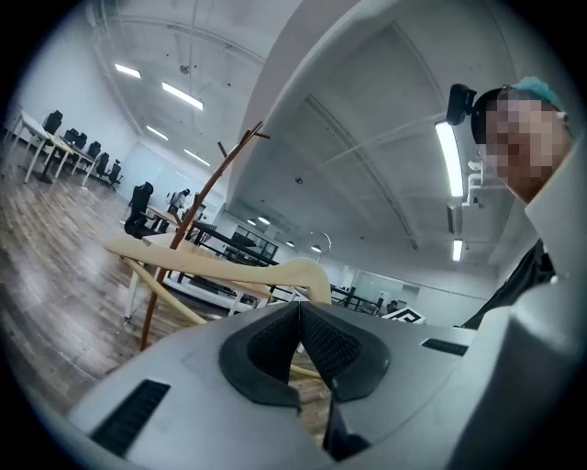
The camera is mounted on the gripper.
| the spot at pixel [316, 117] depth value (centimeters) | 186.9 |
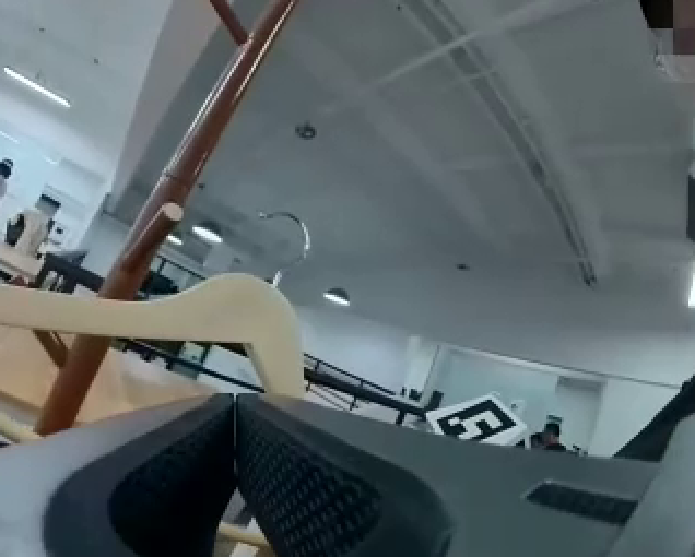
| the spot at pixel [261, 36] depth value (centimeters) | 30.9 |
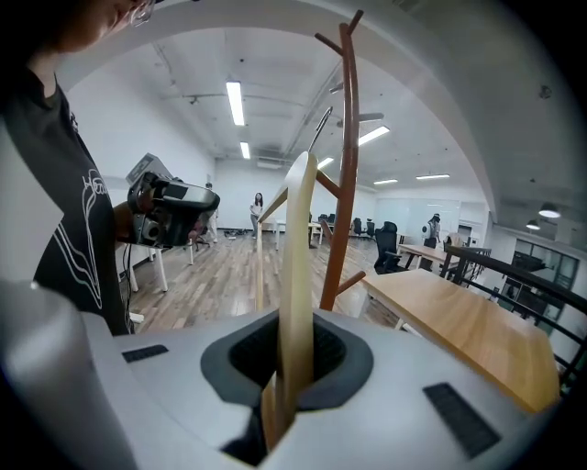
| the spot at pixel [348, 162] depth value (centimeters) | 22.8 |
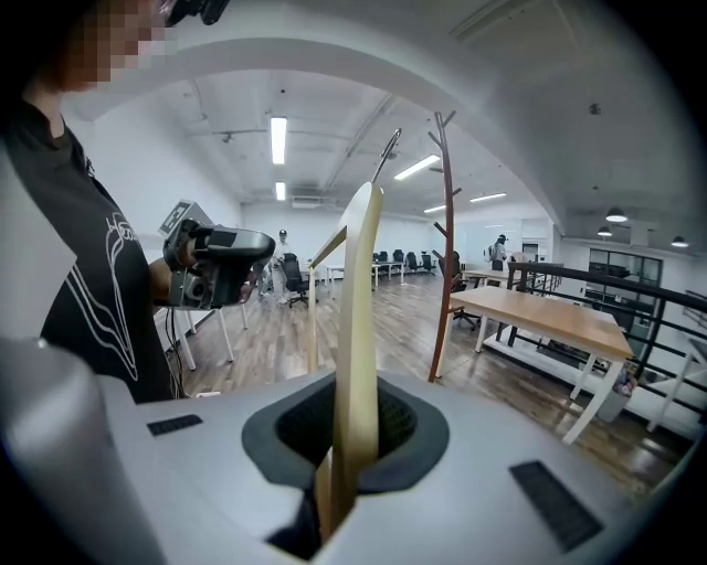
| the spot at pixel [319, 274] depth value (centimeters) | 562.3 |
